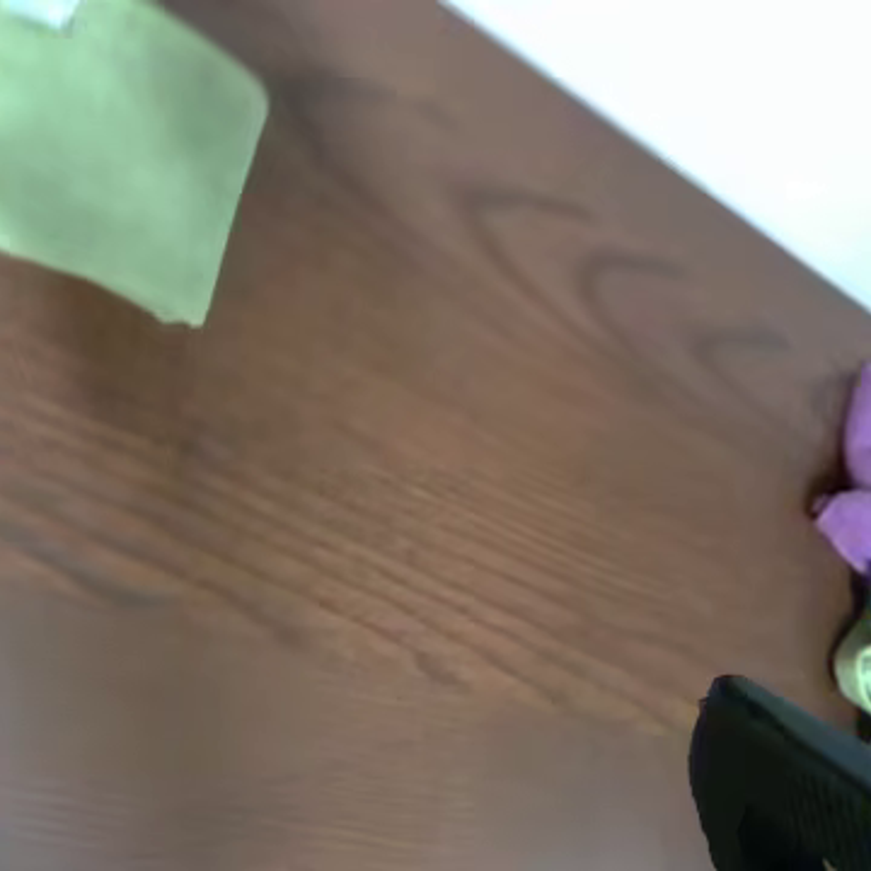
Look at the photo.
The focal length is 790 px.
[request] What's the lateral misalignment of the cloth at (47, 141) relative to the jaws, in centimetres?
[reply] Left 10.1 cm.
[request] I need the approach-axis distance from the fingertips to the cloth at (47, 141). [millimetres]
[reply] Roughly 231 mm.
